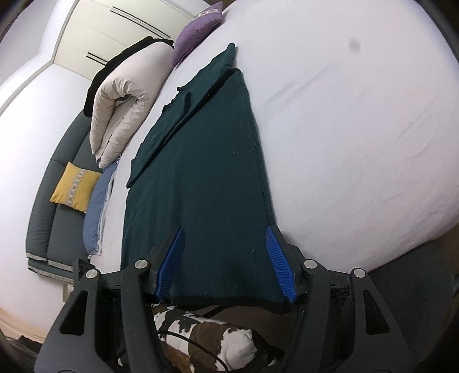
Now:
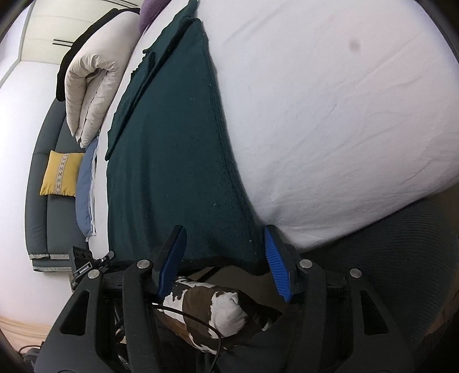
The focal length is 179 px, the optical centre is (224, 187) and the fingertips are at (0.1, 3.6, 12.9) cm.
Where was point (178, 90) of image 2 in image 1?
[218, 138]
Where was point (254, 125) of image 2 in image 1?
[294, 188]
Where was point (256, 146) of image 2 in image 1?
[295, 207]
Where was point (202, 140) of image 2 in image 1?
[245, 196]
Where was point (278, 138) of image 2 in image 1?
[314, 202]
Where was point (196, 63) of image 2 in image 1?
[240, 118]
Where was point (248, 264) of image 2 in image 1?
[272, 304]
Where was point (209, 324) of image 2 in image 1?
[218, 356]
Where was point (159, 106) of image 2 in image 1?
[196, 149]
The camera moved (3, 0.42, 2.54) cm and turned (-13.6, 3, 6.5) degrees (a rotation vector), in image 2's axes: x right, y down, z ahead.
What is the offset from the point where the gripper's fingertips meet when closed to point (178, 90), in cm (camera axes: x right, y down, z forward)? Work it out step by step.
In image 1: (218, 138)
Lens distortion: too large to triangulate
Depth ≈ 21.6 cm
Right of the camera ≈ -6.5 cm
Down from the camera ≈ -13.5 cm
From the fingertips = (right, down, depth) - fingertips = (-6.5, -13.5, 21.6) - (0.1, 3.6, 12.9) = (-6.6, -17.1, 8.7) cm
Would the fingertips close on that exact spot? no
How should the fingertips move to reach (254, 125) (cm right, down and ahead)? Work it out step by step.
In image 1: (294, 188)
Lens distortion: too large to triangulate
Depth ≈ 12.6 cm
Right of the camera ≈ 2.2 cm
Down from the camera ≈ -4.6 cm
From the fingertips = (right, down, depth) - fingertips = (2.2, -4.6, 12.6) - (0.1, 3.6, 12.9) = (2.1, -8.2, -0.3) cm
Would the fingertips close on that exact spot? no
